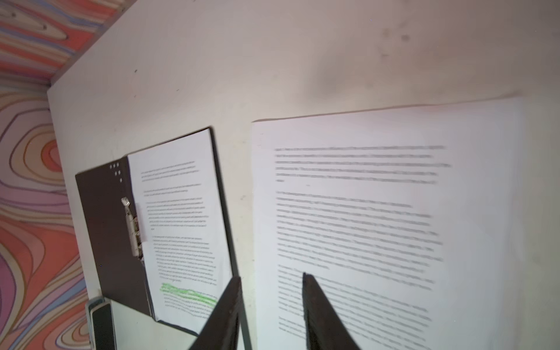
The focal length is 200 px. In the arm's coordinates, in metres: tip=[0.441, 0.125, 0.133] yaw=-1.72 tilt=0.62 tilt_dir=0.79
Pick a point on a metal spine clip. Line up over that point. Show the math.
Metal spine clip: pixel (131, 220)
Going straight down, the gripper lands at: (327, 213)
Gap right in the picture ≈ -0.343 m
Gap up in the picture ≈ -0.060 m
Picture right, in the arm's axes = (cos(yaw), sin(yaw)) = (cos(-1.72), sin(-1.72)) = (-0.149, -0.989)
Picture up, in the arm's axes = (-sin(yaw), cos(yaw)) = (0.989, -0.149)
Move = gap right × picture right + gap up × picture up = -0.343 × (-0.149, -0.989) + (-0.060) × (0.989, -0.149) = (-0.008, 0.348) m
New position = tip + move = (0.441, 0.125) + (-0.008, 0.348) = (0.433, 0.473) m
Length of the move = √((-0.008)² + 0.348²) = 0.348 m
Lined up already (within 0.02 m)? 0.348 ≥ 0.02, so no
